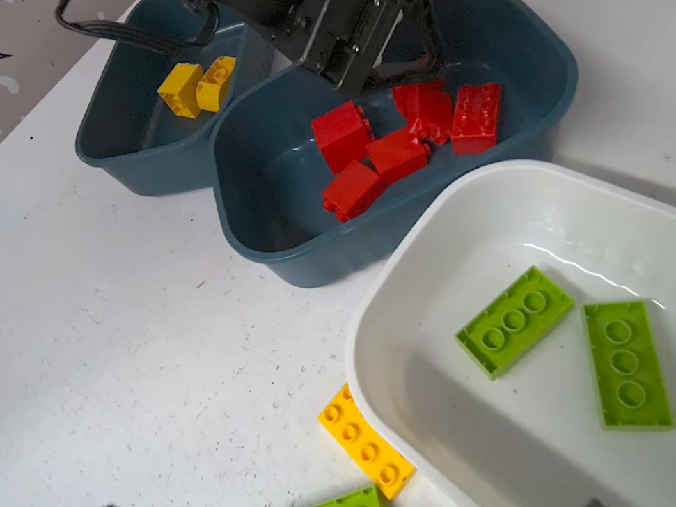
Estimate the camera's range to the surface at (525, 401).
The camera is 26.1 centimetres from the surface at (525, 401).
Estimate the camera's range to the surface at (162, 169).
The camera is 40.8 centimetres from the surface at (162, 169).
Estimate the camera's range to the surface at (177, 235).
The camera is 42.8 centimetres from the surface at (177, 235).
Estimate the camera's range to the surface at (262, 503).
The camera is 28.6 centimetres from the surface at (262, 503).
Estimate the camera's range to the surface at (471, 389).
The camera is 27.4 centimetres from the surface at (471, 389).
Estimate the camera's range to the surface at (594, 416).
The camera is 24.5 centimetres from the surface at (594, 416).
